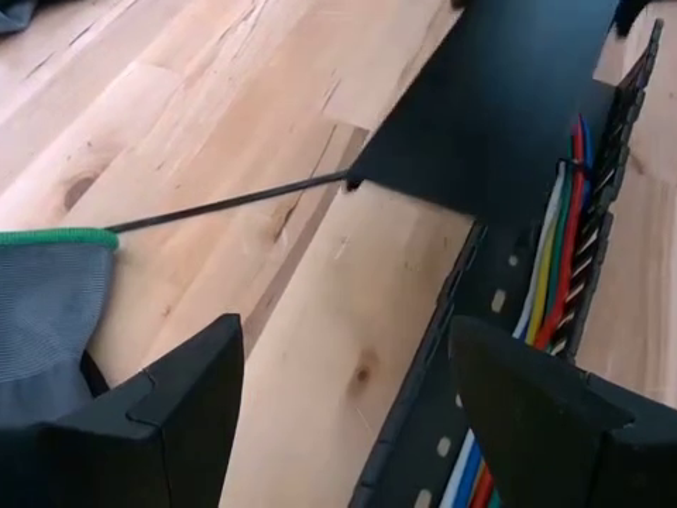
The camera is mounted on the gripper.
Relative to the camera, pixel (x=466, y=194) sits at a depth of 13.5 centimetres.
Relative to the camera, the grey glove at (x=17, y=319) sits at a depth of 19.1 centimetres.
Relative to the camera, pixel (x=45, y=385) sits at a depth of 18.5 centimetres.
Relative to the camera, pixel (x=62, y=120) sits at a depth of 28.0 centimetres.
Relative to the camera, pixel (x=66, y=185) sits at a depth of 25.4 centimetres.
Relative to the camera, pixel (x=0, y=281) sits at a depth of 19.4 centimetres.
